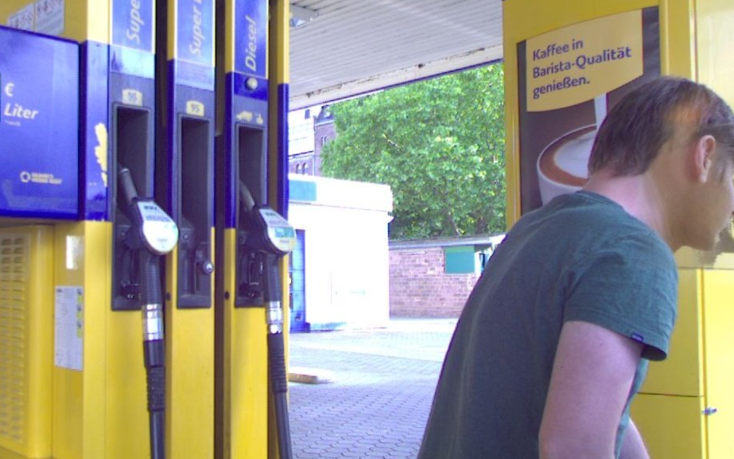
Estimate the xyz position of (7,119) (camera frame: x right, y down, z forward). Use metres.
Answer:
(-0.60, -0.18, 1.25)

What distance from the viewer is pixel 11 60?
1.32 metres

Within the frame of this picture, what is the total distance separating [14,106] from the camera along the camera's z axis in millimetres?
1482

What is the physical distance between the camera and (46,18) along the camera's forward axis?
1.33m

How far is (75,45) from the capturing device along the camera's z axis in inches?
53.3

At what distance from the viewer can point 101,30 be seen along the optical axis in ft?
5.36

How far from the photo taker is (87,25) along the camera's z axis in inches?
54.1

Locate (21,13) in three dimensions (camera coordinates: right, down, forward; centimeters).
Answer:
(-59, -36, 129)

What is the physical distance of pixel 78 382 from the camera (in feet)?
34.0

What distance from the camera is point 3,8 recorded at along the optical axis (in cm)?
126

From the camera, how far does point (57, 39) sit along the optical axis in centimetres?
132
